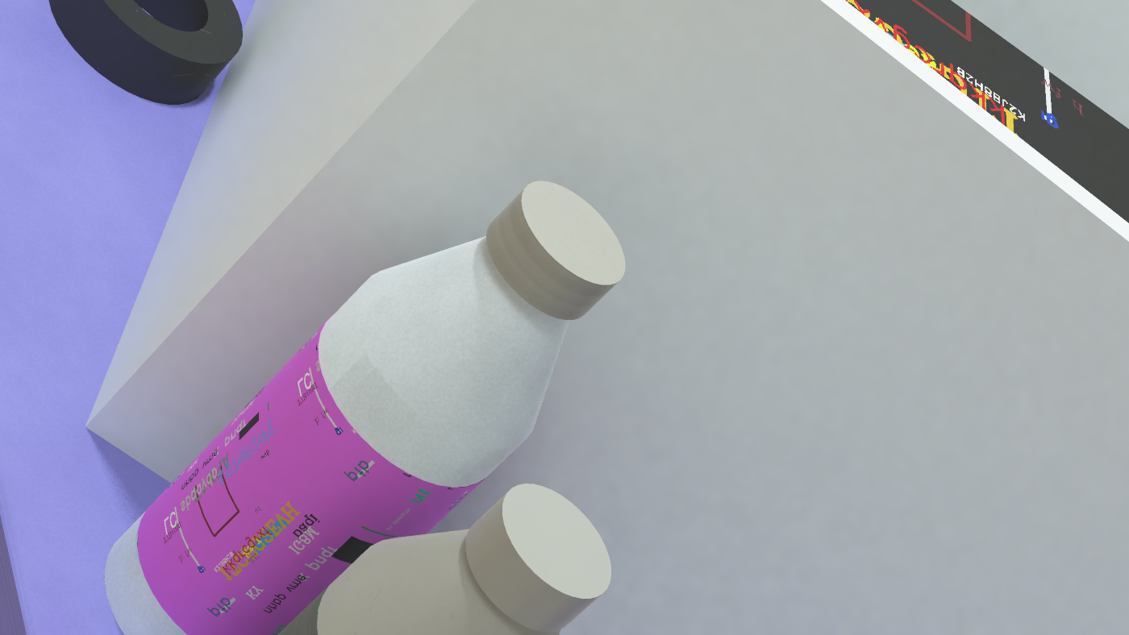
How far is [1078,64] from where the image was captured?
929 mm

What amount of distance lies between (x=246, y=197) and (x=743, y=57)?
15.3 cm

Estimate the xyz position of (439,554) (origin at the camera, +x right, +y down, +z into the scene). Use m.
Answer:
(-0.027, 0.051, 0.616)

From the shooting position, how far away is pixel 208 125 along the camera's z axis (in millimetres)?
855

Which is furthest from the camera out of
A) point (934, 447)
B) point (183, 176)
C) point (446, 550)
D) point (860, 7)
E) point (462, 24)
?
point (183, 176)

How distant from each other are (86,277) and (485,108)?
0.160 m

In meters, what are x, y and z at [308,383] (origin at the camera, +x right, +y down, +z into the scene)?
(-0.059, 0.015, 0.657)

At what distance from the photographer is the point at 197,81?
851 mm

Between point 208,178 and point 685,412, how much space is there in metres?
0.170

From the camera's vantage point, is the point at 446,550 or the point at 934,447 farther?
the point at 934,447

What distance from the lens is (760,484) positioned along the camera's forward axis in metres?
0.724

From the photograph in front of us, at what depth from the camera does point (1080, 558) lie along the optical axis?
72.7 centimetres

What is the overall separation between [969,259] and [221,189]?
215mm

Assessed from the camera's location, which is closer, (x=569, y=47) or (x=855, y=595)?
(x=569, y=47)

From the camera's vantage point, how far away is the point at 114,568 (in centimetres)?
70.2

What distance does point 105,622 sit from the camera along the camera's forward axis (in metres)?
0.694

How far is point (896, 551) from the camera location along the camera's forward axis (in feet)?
2.400
